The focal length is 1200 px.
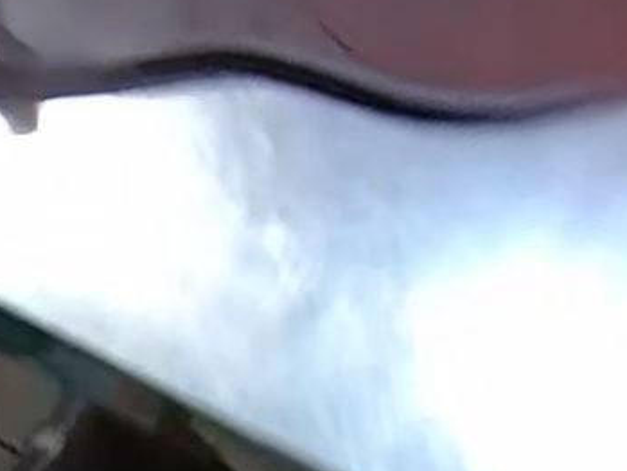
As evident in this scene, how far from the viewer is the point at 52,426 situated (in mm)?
860

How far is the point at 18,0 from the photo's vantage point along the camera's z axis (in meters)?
0.348

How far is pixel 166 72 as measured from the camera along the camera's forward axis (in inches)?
13.43

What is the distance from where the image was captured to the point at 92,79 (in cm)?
34.0

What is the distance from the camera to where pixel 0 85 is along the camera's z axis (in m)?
0.341

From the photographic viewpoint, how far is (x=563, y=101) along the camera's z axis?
0.340m

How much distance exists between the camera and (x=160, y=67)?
1.117ft

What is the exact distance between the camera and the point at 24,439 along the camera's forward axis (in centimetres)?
85.8

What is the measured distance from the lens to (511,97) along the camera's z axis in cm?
33.8
